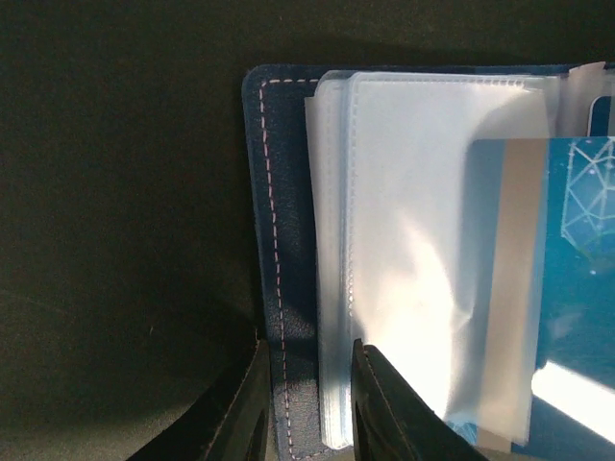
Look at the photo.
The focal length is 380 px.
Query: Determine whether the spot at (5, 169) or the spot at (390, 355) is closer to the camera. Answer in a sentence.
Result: Pretty sure it's the spot at (5, 169).
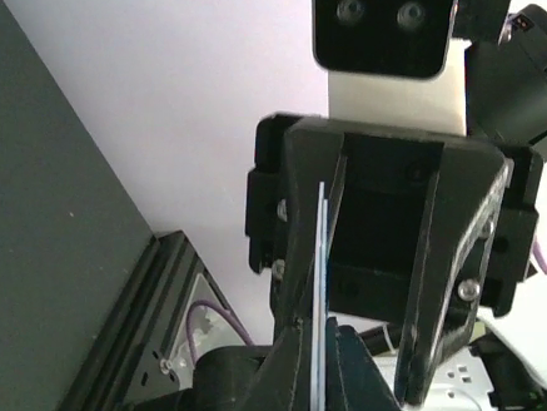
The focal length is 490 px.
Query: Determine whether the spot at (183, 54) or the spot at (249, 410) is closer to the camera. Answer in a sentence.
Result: Pretty sure it's the spot at (249, 410).
